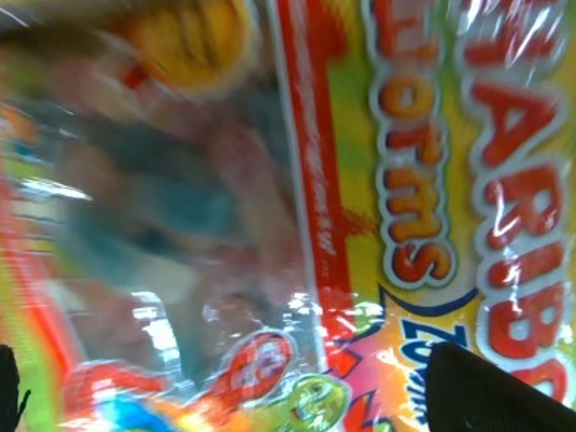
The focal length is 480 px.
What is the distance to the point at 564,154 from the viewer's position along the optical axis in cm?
13.2

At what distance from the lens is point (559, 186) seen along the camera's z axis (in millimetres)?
134

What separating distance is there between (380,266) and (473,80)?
52mm

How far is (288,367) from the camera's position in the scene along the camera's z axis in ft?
0.45

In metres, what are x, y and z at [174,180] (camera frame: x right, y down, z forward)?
(-0.030, -0.009, 0.125)

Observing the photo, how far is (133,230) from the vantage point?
0.413ft

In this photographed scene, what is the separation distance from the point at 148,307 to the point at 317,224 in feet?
0.17

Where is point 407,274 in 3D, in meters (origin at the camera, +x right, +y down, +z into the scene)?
(0.031, 0.016, 0.134)

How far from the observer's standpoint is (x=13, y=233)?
12.3 centimetres

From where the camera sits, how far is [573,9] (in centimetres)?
12.4

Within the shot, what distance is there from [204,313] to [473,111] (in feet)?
0.29

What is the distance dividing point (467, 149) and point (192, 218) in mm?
73

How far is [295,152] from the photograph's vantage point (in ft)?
0.41

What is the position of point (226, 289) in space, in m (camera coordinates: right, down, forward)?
(-0.017, 0.020, 0.131)

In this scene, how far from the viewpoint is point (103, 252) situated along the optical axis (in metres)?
0.13

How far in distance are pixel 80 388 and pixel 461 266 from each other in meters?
0.11

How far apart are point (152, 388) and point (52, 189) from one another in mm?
63

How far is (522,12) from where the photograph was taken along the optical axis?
124mm
